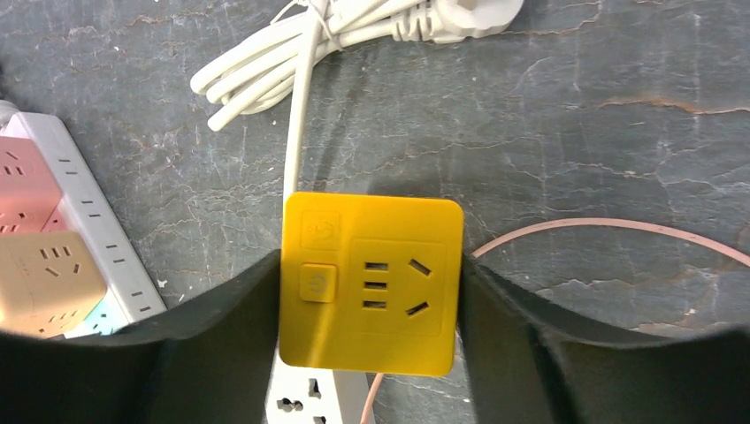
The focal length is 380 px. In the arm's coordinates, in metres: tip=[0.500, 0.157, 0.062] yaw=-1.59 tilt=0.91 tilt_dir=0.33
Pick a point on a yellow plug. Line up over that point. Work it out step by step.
Yellow plug: pixel (371, 246)
Spot straight below the gripper: (369, 256)
Offset right in the picture ≈ 0.014 m
Offset up in the picture ≈ 0.008 m
Picture right, in the arm's axes = (cos(yaw), sin(yaw)) = (cos(-1.59), sin(-1.59)) = (-0.019, -1.000)
Picture up, in the arm's axes = (-sin(yaw), cos(yaw)) = (1.000, -0.019)
Move = offset right × picture right + offset up × picture up = 0.014 × (-0.019, -1.000) + 0.008 × (1.000, -0.019) = (0.008, -0.014) m
Target = tip + move = (0.500, 0.157) + (0.008, -0.014) = (0.508, 0.143) m
Distance to move = √(0.008² + (-0.014)²) = 0.016 m
Already lined up (within 0.02 m)? 0.016 < 0.02, so yes
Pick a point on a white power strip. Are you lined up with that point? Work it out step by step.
White power strip: pixel (131, 302)
Spot straight below the gripper: (369, 256)
Offset right in the picture ≈ -0.197 m
Offset up in the picture ≈ -0.051 m
Picture right, in the arm's axes = (cos(yaw), sin(yaw)) = (cos(-1.59), sin(-1.59)) = (-0.019, -1.000)
Picture up, in the arm's axes = (-sin(yaw), cos(yaw)) = (1.000, -0.019)
Move = offset right × picture right + offset up × picture up = -0.197 × (-0.019, -1.000) + (-0.051) × (1.000, -0.019) = (-0.047, 0.198) m
Target = tip + move = (0.500, 0.157) + (-0.047, 0.198) = (0.453, 0.355) m
Distance to move = √((-0.047)² + 0.198²) = 0.204 m
Lined up (within 0.02 m)? 0.204 ≥ 0.02, so no
